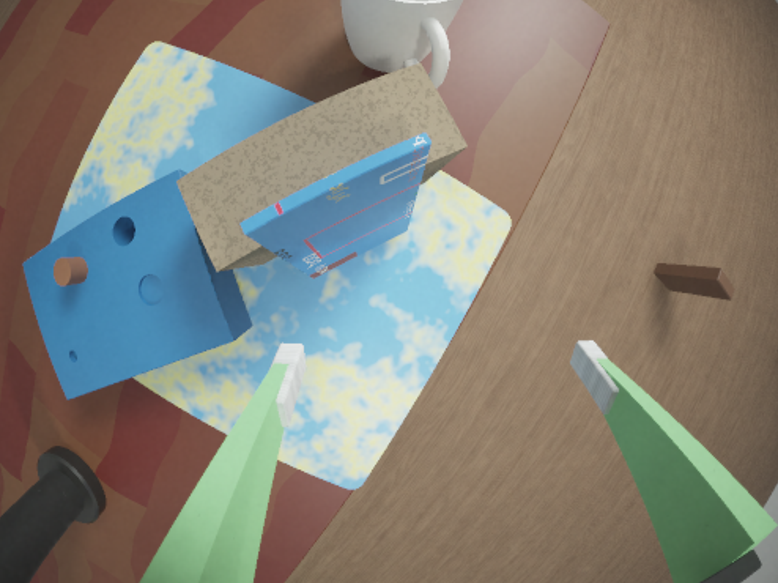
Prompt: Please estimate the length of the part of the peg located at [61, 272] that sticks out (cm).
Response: 1.9

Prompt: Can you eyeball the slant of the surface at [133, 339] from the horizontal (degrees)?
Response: 0

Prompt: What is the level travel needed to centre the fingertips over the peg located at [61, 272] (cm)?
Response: 22.9

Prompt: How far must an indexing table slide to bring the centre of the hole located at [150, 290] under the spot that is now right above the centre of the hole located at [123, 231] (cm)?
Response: 4.4

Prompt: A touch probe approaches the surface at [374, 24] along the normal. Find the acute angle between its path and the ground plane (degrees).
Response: 1

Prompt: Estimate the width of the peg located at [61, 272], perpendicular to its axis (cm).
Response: 1.9

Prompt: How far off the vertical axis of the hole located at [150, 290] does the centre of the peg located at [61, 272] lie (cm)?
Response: 6.6

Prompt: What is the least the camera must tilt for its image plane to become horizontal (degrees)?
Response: 9

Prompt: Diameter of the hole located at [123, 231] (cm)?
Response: 2.0

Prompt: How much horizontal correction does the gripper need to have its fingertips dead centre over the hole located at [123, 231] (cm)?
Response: 19.2

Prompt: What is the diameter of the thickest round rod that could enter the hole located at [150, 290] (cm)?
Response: 2.0

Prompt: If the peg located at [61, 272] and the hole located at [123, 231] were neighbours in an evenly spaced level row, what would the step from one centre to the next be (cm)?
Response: 4.9

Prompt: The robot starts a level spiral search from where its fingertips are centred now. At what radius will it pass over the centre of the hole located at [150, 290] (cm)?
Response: 16.4

